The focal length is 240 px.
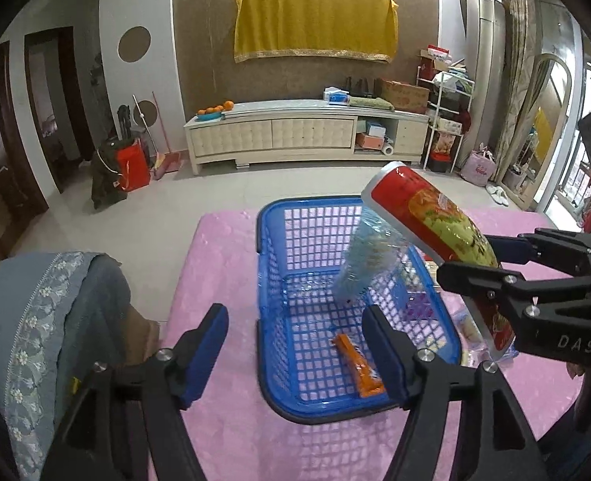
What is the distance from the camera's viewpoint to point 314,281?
1.211 feet

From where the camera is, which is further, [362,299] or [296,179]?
[296,179]

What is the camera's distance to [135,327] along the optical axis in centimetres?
52.9

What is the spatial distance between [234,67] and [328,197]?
162.3 centimetres

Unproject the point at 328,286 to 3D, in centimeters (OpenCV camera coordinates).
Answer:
(5.2, 7.0, 36.2)

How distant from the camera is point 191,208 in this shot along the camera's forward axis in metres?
1.252

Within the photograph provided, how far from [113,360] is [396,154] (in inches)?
74.20

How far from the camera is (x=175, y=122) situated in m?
1.525

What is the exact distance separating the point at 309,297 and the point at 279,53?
1600 mm

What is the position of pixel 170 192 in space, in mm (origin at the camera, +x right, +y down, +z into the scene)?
(-807, -310, 1379)

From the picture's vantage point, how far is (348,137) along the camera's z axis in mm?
1465

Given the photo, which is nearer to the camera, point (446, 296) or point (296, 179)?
point (446, 296)

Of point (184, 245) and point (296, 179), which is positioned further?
point (296, 179)

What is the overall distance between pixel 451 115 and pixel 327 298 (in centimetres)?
174.1

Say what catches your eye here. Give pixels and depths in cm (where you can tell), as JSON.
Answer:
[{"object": "clear bluish packet", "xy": [368, 262]}, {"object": "grey-blue cover", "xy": [51, 313]}, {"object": "blue plastic basket", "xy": [274, 254]}, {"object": "orange snack stick", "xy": [358, 365], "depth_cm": 25.4}]

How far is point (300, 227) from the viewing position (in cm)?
33.6

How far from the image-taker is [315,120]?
4.489 ft

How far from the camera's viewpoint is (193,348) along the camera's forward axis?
79 millimetres
